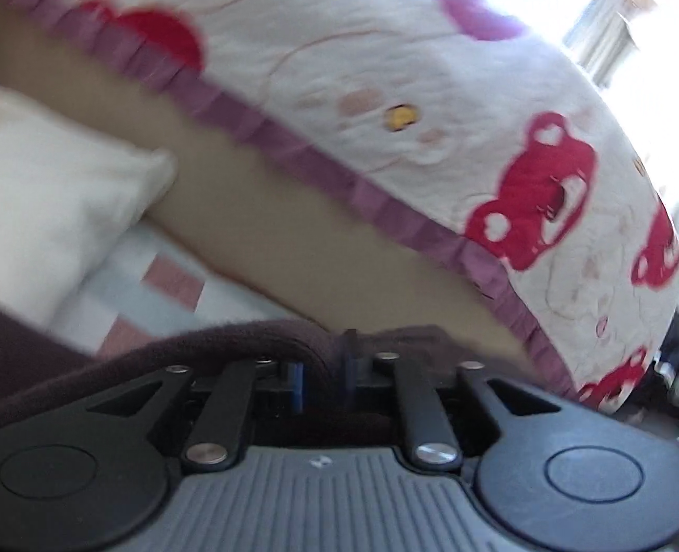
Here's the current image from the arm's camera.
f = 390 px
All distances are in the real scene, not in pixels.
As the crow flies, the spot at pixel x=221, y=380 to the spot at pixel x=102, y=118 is 16.8 inches.
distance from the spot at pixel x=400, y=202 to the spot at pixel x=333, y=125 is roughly 4.9 inches
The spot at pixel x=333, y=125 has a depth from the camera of 16.3 inches.
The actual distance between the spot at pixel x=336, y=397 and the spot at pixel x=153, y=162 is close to 15.5 inches.
